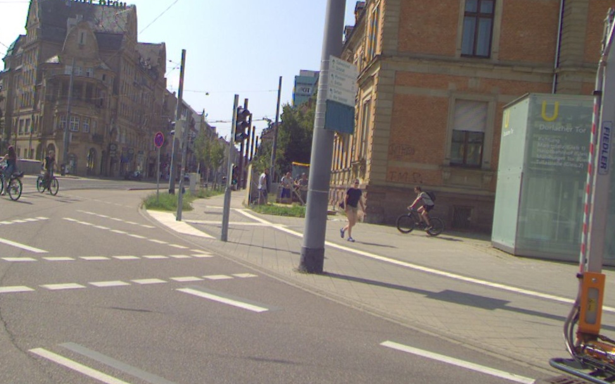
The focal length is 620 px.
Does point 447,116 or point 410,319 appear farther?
point 447,116

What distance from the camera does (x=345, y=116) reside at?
38.3ft

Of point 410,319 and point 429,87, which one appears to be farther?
point 429,87

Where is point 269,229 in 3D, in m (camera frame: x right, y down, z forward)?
(-1.16, 1.09, 18.86)

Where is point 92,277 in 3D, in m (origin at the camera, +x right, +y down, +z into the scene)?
(-2.93, 1.13, 8.26)

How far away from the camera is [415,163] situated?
26036mm

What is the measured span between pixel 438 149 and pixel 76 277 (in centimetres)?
2002

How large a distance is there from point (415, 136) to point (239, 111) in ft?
41.5

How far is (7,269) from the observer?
784cm

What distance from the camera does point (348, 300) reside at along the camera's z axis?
9.28 metres

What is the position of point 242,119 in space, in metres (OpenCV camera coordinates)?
(-1.55, -1.66, 14.77)

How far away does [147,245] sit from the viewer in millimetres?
12648

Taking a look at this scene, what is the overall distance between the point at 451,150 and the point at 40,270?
20.5 meters

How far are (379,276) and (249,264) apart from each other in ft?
7.81

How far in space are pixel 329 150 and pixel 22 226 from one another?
677 cm

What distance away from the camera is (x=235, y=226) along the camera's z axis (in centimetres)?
1887

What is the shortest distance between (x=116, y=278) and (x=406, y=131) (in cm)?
1917

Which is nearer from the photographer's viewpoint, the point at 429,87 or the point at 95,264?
the point at 95,264

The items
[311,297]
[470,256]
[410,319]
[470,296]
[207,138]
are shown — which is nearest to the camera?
[410,319]

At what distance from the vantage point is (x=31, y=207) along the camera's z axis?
694 inches

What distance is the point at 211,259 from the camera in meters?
11.9

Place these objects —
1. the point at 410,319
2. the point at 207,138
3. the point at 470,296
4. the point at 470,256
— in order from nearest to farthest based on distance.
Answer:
the point at 410,319 → the point at 470,296 → the point at 470,256 → the point at 207,138

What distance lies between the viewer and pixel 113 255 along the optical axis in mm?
10604
